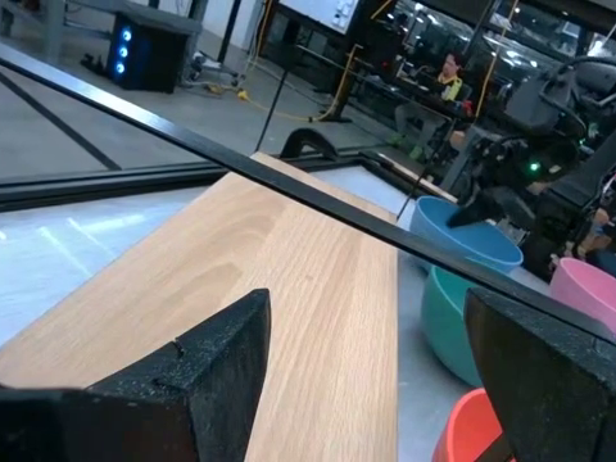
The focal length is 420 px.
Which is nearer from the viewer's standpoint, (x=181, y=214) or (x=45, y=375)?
(x=45, y=375)

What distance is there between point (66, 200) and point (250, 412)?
360 mm

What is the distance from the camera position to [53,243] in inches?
13.15

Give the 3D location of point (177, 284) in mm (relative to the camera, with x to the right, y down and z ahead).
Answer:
(-89, 37, 291)

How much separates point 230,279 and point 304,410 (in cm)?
11.8

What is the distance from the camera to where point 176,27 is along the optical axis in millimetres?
3846

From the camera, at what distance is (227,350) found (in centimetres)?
7.4

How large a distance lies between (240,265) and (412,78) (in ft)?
13.254

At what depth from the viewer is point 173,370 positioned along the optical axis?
65 mm

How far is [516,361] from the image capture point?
0.080m

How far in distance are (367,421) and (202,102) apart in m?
4.389

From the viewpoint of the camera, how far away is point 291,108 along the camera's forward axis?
16.315 feet

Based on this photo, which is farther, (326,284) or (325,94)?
(325,94)

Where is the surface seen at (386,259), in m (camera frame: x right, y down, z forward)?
(0.084, 0.031, 0.437)

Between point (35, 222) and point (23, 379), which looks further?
point (35, 222)

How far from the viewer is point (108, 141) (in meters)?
2.765

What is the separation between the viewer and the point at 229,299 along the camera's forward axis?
29.7 centimetres

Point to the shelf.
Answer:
[277, 282]
